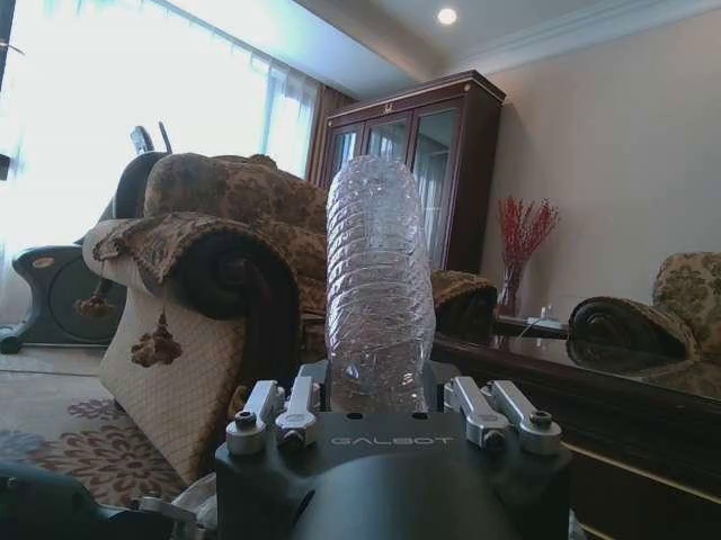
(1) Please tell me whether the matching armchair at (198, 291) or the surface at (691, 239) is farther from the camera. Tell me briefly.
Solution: The surface at (691, 239) sits farther back.
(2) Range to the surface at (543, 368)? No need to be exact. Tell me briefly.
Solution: 0.6m, roughly.
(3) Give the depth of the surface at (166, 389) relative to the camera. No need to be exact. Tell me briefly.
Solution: Roughly 1.2m from the viewpoint.
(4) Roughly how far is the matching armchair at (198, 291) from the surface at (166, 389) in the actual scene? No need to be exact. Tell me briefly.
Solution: The distance is about 0.4m.
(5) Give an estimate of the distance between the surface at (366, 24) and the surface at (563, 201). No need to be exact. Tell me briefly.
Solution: Roughly 1.9m.
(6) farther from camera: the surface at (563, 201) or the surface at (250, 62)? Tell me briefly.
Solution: The surface at (250, 62) is more distant.
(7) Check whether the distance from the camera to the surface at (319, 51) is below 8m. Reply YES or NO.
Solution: YES
